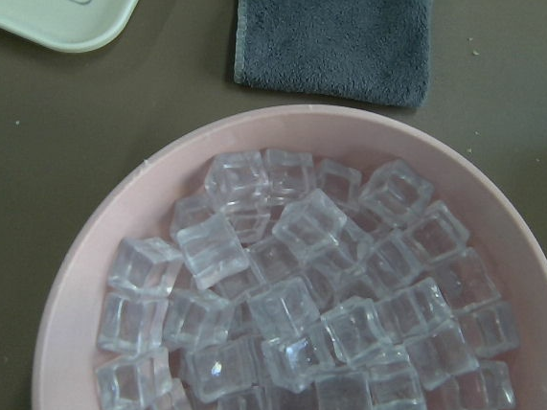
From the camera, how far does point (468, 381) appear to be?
201 mm

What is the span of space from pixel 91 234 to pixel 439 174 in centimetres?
15.0

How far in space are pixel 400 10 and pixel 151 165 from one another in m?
0.192

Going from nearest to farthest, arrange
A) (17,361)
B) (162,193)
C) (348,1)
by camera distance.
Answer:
1. (162,193)
2. (17,361)
3. (348,1)

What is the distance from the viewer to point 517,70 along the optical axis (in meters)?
0.295

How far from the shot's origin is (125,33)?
277mm

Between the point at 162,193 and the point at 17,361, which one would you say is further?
the point at 17,361

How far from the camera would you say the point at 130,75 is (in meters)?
0.274

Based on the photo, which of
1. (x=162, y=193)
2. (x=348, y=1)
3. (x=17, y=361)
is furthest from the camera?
(x=348, y=1)

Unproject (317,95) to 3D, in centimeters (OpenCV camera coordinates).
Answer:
(2.8, -7.0, 28.1)

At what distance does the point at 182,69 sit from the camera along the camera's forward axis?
0.277 metres

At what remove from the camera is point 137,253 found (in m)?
0.196

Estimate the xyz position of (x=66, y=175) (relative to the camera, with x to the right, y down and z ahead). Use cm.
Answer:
(-12.2, -1.7, 26.3)

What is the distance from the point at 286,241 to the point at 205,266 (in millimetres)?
40

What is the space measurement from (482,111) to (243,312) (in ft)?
0.667

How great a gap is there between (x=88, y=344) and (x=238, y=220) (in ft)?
0.273

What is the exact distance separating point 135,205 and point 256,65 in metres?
0.122

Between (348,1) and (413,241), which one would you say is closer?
(413,241)

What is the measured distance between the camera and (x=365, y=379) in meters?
0.204

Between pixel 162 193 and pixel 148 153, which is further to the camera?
pixel 148 153

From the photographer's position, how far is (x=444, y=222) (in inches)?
7.92

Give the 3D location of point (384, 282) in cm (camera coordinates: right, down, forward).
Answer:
(5.3, 3.7, 21.1)

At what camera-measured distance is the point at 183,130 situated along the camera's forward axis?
272 millimetres
